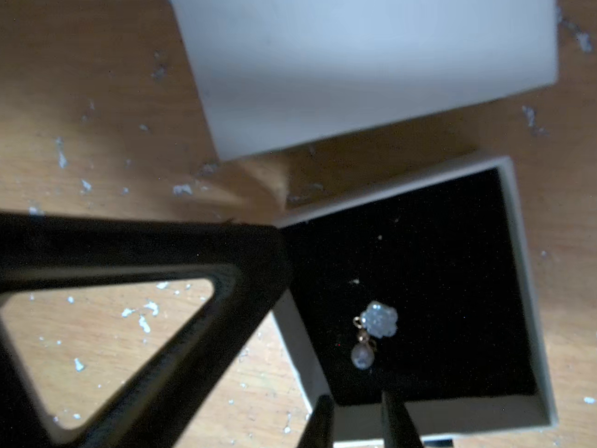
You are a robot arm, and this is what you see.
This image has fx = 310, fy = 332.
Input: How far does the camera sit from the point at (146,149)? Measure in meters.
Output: 0.135 m
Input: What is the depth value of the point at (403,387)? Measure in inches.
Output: 4.0 in
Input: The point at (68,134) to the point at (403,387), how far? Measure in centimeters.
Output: 16.2 cm
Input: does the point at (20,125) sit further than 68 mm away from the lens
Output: Yep
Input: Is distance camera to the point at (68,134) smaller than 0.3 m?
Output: Yep
